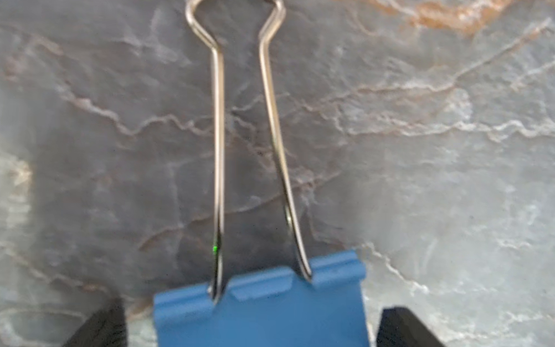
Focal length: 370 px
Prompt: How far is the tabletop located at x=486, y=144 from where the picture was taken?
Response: Around 116 mm.

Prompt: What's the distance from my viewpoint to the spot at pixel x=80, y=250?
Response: Around 90 mm.

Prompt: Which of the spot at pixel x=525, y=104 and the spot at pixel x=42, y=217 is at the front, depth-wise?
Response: The spot at pixel x=42, y=217.

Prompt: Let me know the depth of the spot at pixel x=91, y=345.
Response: Around 86 mm.

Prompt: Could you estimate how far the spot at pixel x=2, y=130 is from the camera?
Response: Around 74 mm.

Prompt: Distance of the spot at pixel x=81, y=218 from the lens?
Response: Around 87 mm.

